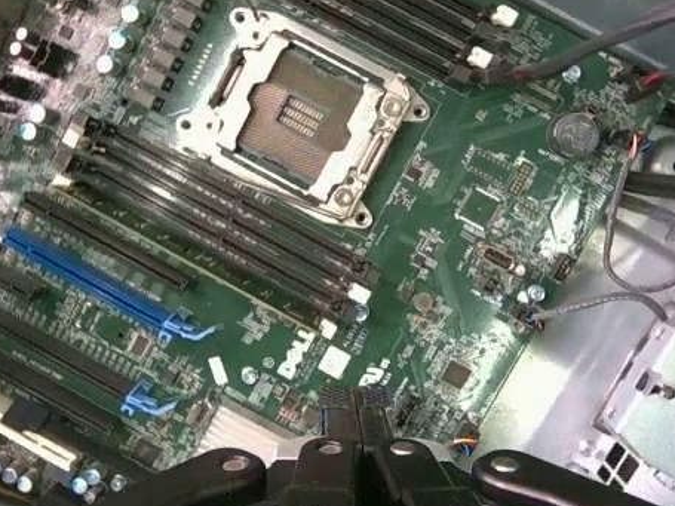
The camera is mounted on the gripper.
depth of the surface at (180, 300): 286 mm
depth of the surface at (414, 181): 274 mm
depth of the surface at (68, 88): 276 mm
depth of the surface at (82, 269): 278 mm
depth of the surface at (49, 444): 281 mm
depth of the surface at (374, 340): 284 mm
